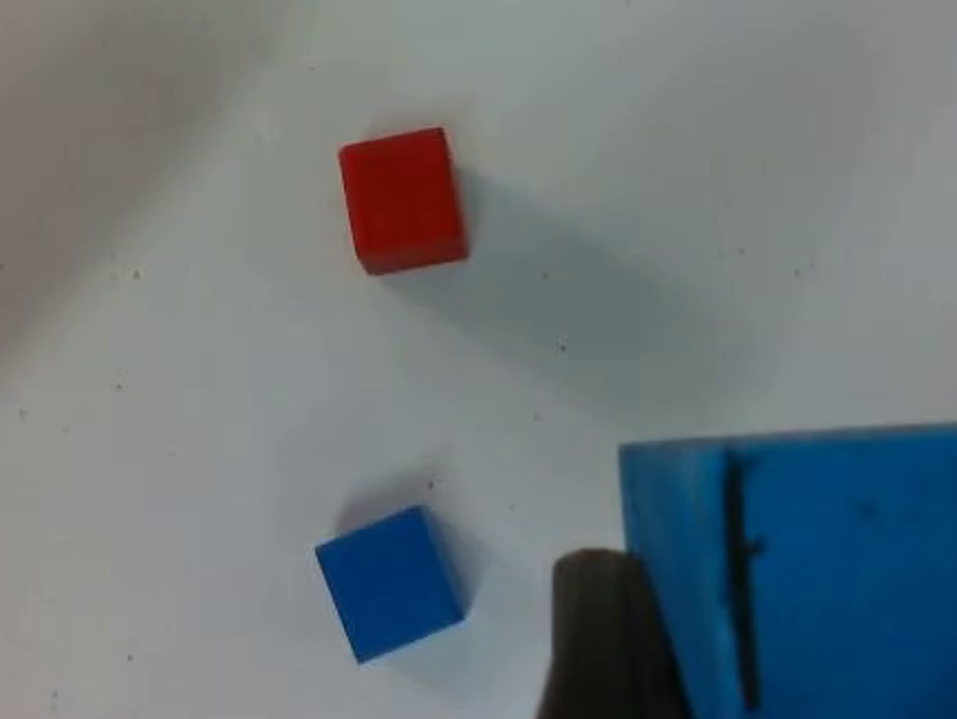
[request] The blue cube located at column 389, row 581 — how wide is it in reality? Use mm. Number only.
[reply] 30
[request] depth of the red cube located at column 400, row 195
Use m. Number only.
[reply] 0.348
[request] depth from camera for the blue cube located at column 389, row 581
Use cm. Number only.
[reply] 32.8
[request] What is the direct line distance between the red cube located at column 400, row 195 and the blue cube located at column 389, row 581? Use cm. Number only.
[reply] 9.8
